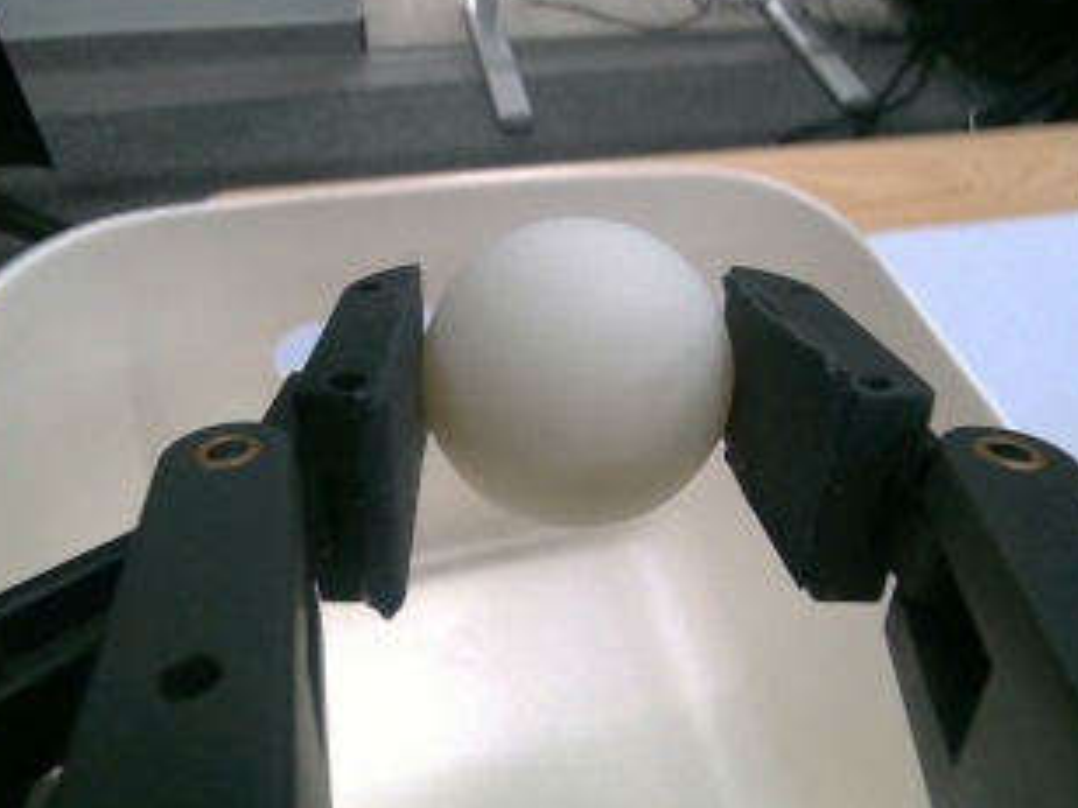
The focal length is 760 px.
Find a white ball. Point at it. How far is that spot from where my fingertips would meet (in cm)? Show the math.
Where the fingertips would meet: pixel (557, 362), depth ≈ 10.8 cm
White ball: pixel (579, 344), depth ≈ 10.2 cm
Ahead = object depth − fingertip depth = 10.2 − 10.8 = -0.6 cm
Right of the fingertips ≈ 0.3 cm
Down from the fingertips ≈ -0.2 cm
Distance = √(ahead² + right² + down²) = √((-0.6)² + 0.3² + (-0.2)²) = 0.7 cm
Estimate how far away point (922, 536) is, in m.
0.08
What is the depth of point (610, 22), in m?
1.86
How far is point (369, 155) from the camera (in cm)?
147.0
